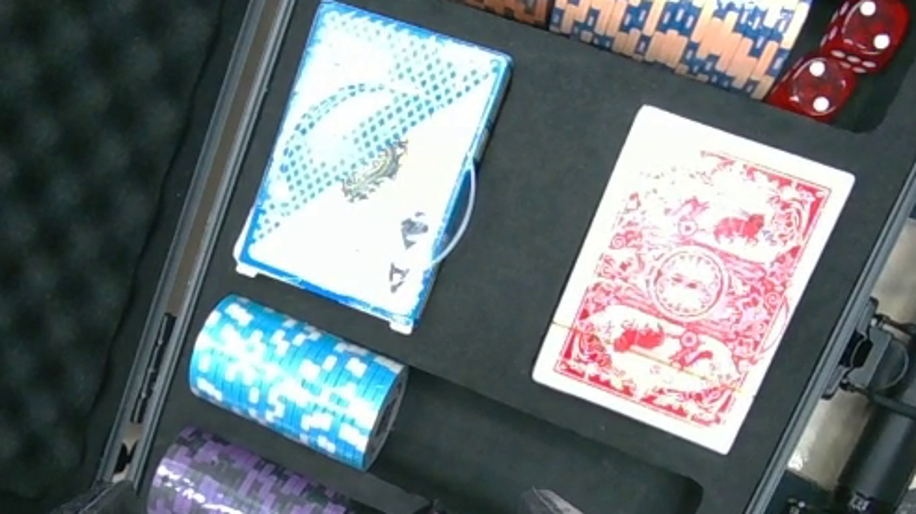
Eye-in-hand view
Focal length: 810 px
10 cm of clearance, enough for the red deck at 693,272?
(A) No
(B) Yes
(B) Yes
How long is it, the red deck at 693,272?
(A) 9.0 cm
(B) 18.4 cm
(A) 9.0 cm
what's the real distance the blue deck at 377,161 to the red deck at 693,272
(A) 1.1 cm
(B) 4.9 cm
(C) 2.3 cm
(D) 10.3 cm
(D) 10.3 cm
